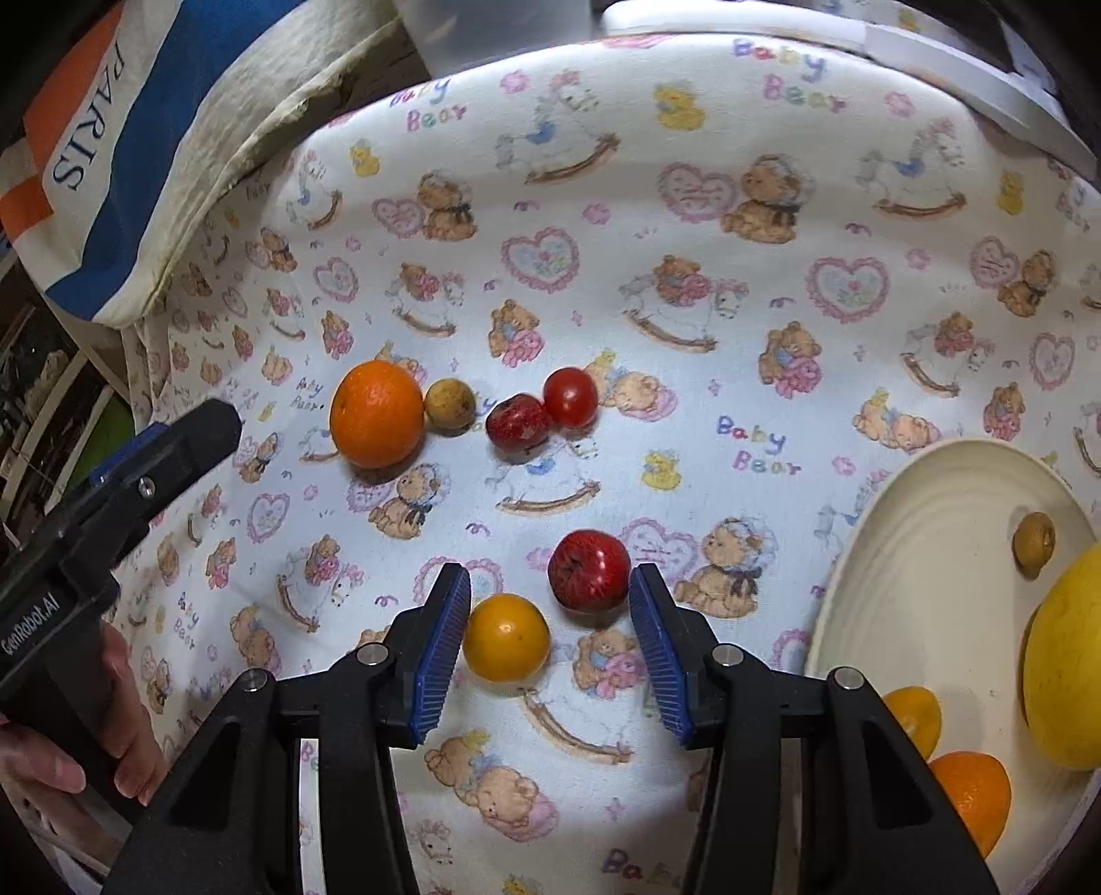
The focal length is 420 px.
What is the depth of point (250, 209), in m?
0.172
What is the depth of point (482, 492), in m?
0.174
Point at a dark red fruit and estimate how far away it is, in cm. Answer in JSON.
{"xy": [590, 569], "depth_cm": 11.6}
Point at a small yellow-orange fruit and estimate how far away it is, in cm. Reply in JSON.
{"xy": [506, 637], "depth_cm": 10.9}
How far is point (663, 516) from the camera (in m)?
0.151
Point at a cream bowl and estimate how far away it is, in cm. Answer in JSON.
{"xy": [895, 551], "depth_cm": 11.2}
